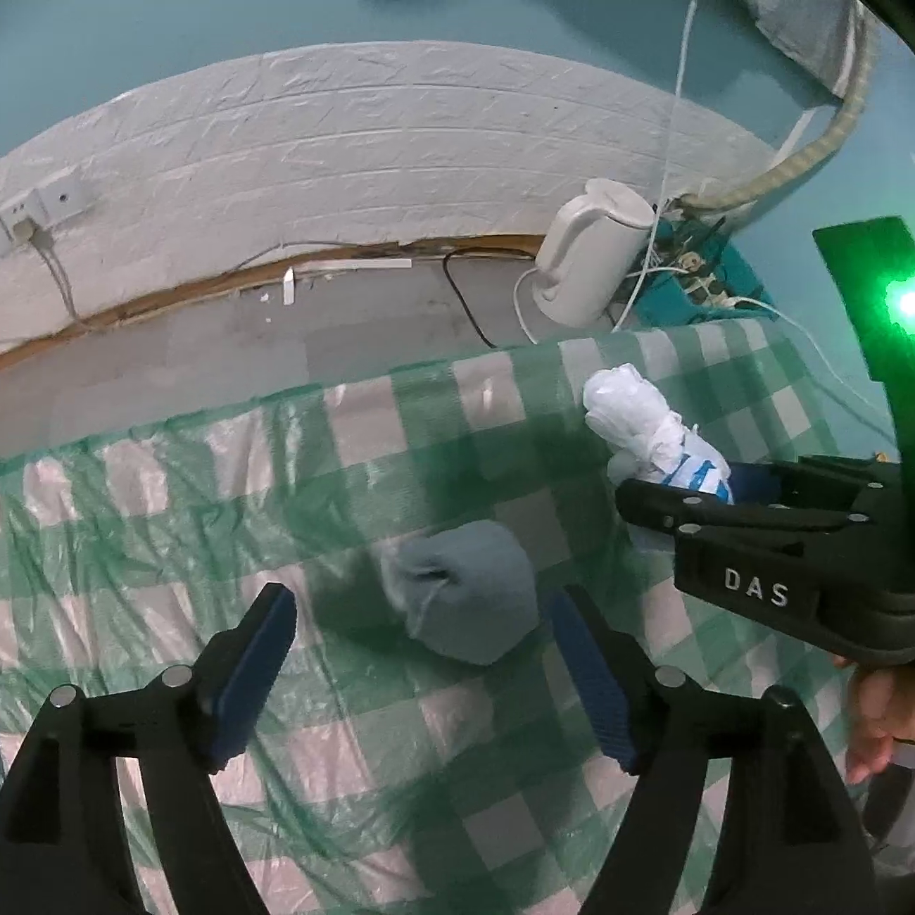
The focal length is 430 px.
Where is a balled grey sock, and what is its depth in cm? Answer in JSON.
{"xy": [459, 590], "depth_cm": 13.3}
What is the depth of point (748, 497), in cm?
15.1
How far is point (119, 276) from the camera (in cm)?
55.4
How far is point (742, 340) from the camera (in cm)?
23.9
